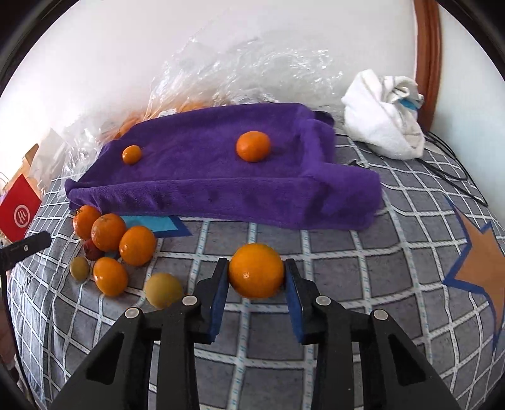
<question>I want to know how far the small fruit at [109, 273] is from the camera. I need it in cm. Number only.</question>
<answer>11.8</answer>
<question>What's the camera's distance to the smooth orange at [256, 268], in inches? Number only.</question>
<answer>3.9</answer>
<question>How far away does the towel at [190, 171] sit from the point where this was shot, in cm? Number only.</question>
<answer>22.3</answer>
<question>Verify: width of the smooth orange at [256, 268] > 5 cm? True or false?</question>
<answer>false</answer>
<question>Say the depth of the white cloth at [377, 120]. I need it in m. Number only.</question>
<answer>0.190</answer>
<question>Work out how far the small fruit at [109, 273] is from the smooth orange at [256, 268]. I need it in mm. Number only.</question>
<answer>121</answer>
